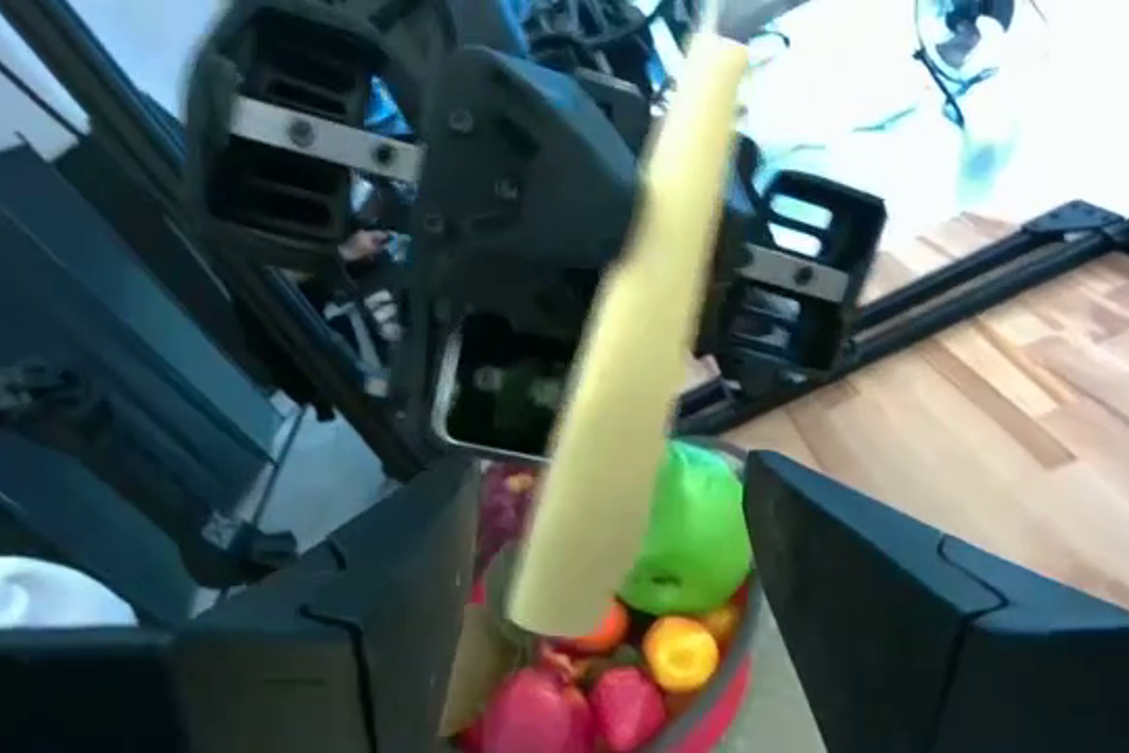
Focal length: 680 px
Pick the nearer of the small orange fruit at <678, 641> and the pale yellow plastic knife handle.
the pale yellow plastic knife handle
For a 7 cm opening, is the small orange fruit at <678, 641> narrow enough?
yes
